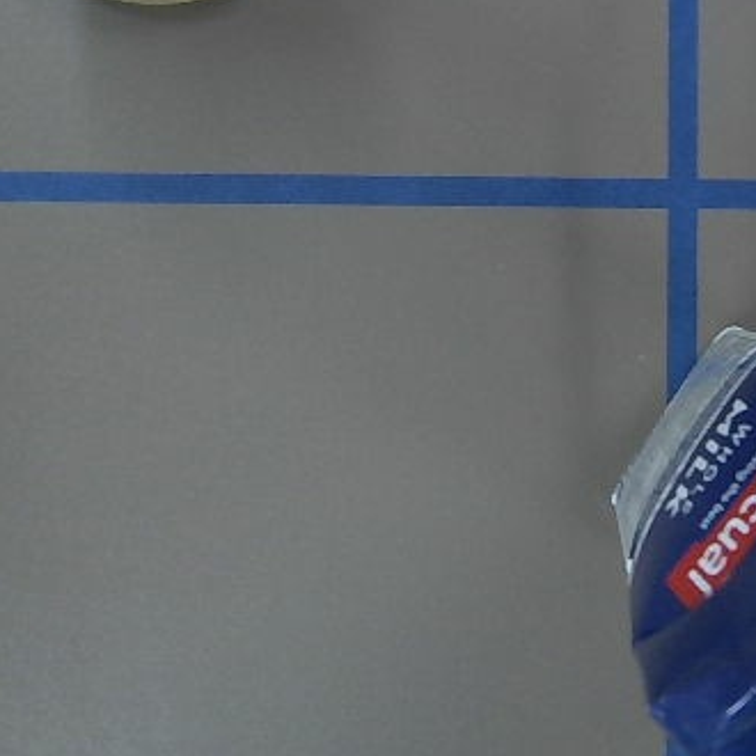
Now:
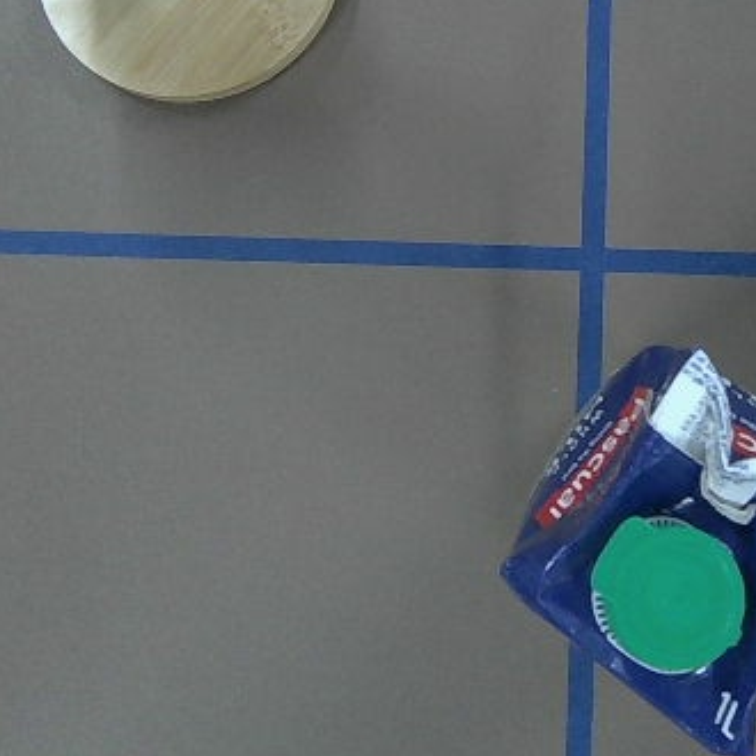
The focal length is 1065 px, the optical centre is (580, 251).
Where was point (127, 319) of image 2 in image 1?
[106, 280]
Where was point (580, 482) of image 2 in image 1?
[732, 536]
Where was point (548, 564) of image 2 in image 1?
[730, 710]
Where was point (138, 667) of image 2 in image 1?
[144, 701]
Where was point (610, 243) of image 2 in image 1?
[704, 173]
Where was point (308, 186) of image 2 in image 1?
[322, 108]
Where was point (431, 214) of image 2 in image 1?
[479, 140]
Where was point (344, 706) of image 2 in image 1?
[395, 743]
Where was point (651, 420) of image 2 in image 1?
out of view
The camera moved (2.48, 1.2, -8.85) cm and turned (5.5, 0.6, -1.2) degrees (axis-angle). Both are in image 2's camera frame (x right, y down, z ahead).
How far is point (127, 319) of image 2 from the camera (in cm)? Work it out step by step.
In image 1: (106, 280)
Lens distortion: small
With the camera's turn undone = (106, 280) rotated by (-5.5, -0.6, 1.2) degrees = (88, 373)
Parallax in y = 373 − 319 = 54 px
Pixels from centre = 373 − 251 = 122 px
Depth = (focal length × move down − pixels from centre × move ahead) / parallax = (1065 × 1.2 − 122 × (-8.85)) / 54 = (1278 − (-1079.7)) / 54 = 2357.7 / 54 = 43.7 cm
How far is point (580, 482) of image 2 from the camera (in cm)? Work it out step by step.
In image 1: (732, 536)
Lens distortion: small
With the camera's turn undone = (732, 536) rotated by (-5.5, -0.6, 1.2) degrees = (718, 651)
Parallax in y = 651 − 482 = 169 px
Pixels from centre = 651 − 251 = 400 px
Depth = (focal length × move down − pixels from centre × move ahead) / parallax = (1065 × 1.2 − 400 × (-8.85)) / 169 = (1278 − (-3540)) / 169 = 4818 / 169 = 28.5 cm
